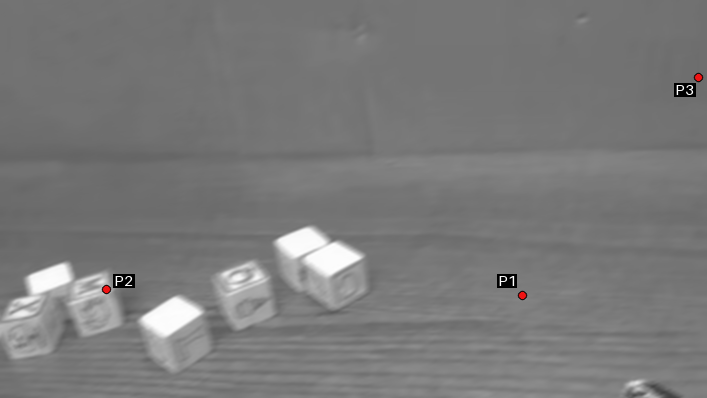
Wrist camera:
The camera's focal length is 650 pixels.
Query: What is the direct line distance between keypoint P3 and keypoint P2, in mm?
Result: approx. 495 mm
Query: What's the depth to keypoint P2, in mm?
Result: approx. 430 mm
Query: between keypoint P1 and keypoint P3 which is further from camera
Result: keypoint P3
